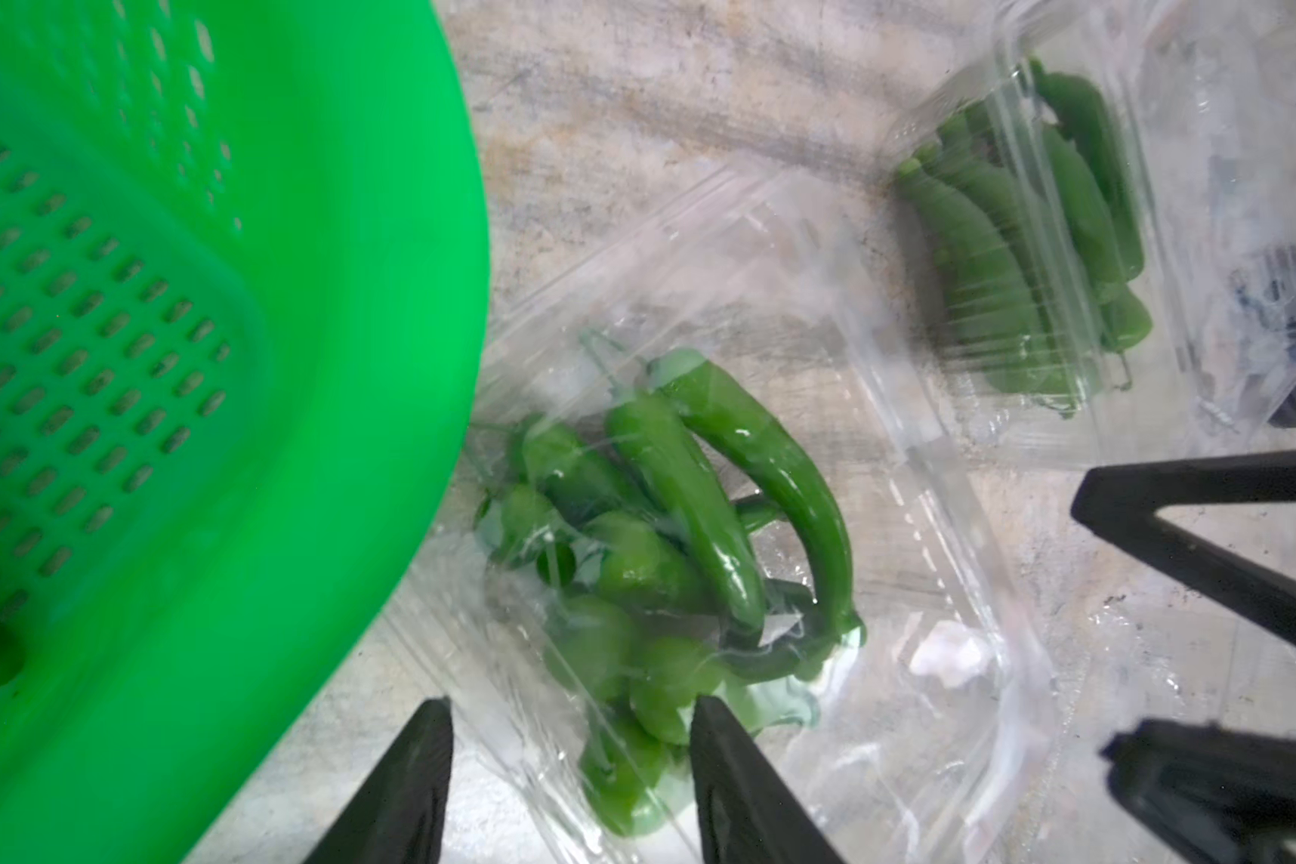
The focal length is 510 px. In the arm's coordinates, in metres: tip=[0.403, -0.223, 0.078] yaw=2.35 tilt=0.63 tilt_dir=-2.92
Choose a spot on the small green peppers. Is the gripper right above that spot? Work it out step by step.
Small green peppers: pixel (682, 503)
Where the gripper would land: (499, 628)
Offset right in the image ≈ 0.034 m
Offset up in the image ≈ 0.038 m
Image right, in the arm's axes = (cos(yaw), sin(yaw)) = (cos(2.35), sin(2.35)) = (-0.703, 0.711)
Image up, in the arm's axes = (-sin(yaw), cos(yaw)) = (-0.711, -0.703)
Move = offset right · image right + offset up · image up = 0.034 · (-0.703, 0.711) + 0.038 · (-0.711, -0.703) = (-0.051, -0.003) m
Target = tip + move = (0.403, -0.223) + (-0.051, -0.003) = (0.352, -0.226) m
Distance to move = √((-0.051)² + (-0.003)²) = 0.051 m
Lined up (within 0.02 m)? 0.051 ≥ 0.02, so no
